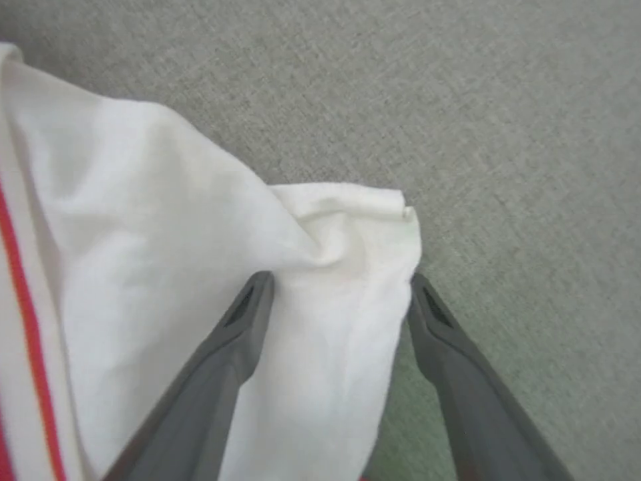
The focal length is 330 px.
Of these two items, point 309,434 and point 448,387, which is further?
point 309,434

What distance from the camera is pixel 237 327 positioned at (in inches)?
3.15

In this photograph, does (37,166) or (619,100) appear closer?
(37,166)

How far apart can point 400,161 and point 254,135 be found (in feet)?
0.161

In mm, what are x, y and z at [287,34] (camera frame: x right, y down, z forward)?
(-11, -70, 113)

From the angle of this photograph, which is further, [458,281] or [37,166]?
[458,281]

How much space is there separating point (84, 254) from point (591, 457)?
173 millimetres

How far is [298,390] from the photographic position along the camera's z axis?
0.307ft

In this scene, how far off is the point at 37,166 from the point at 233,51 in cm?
6.6

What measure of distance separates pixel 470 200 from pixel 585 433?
0.093 meters

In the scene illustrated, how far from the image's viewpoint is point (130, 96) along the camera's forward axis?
0.338 feet

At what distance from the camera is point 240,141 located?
0.346 feet

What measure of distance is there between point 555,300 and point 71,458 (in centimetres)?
15.1

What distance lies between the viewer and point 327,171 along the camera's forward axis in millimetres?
108

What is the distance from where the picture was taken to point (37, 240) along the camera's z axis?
0.264 feet

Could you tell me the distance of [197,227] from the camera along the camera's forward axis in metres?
0.089

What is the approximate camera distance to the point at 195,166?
0.089m

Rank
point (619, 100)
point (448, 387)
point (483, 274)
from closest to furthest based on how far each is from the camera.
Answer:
point (448, 387) < point (483, 274) < point (619, 100)

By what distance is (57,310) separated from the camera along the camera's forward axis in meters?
0.082

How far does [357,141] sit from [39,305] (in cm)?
9.8

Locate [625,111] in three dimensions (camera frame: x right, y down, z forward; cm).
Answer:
(13.6, -5.8, 13.6)

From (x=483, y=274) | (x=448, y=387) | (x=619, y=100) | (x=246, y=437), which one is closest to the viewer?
(x=448, y=387)

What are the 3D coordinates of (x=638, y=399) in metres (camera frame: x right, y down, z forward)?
(0.121, 0.061, 0.115)
